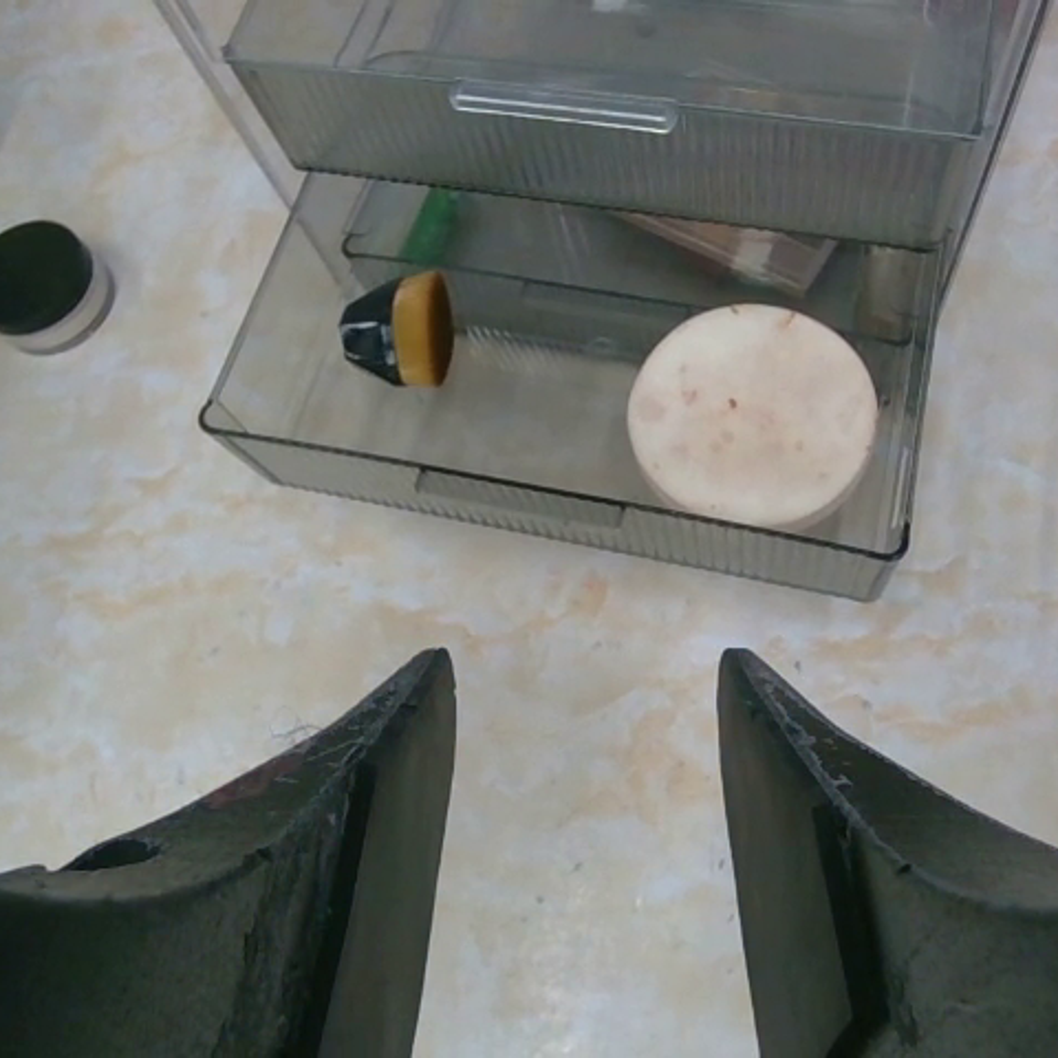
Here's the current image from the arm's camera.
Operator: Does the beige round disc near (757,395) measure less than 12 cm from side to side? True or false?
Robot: True
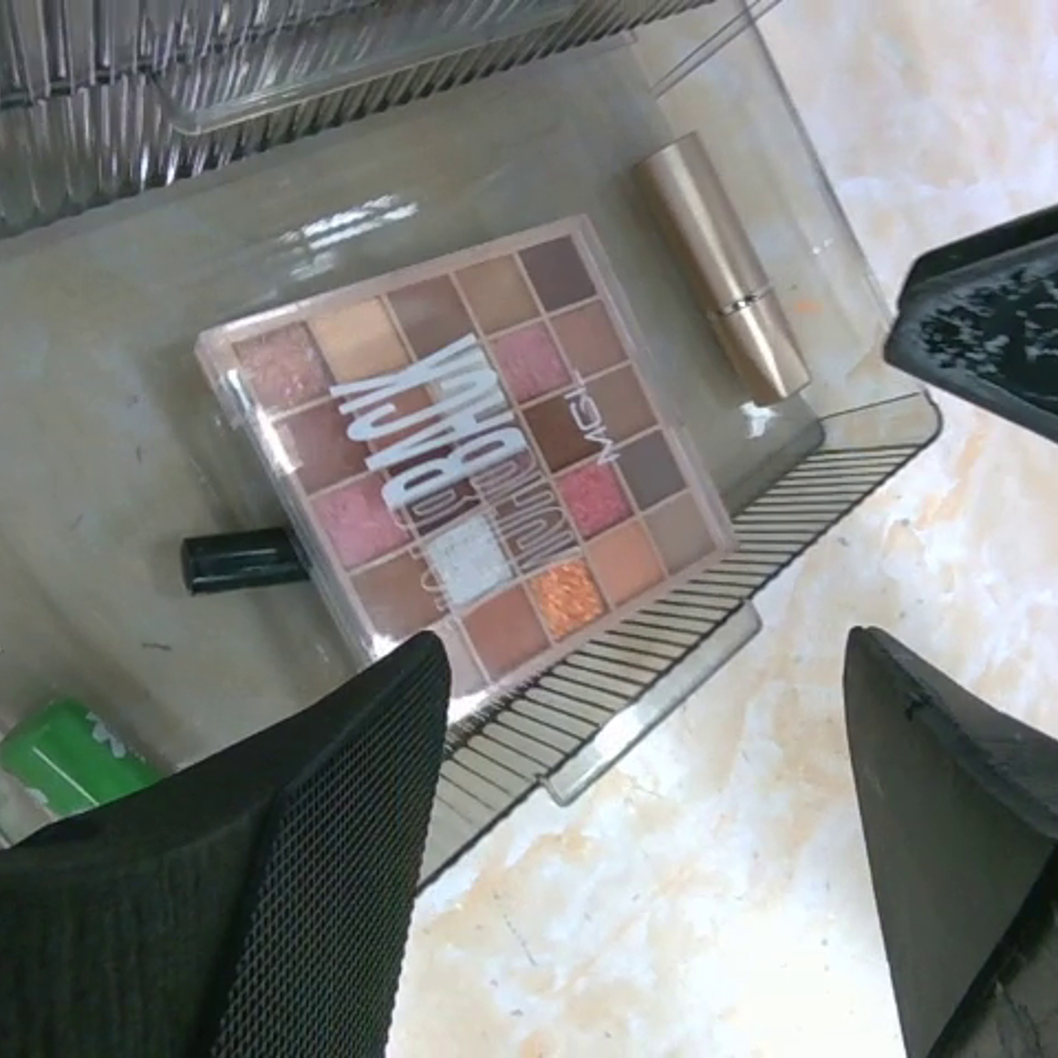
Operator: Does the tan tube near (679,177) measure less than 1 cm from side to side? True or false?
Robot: False
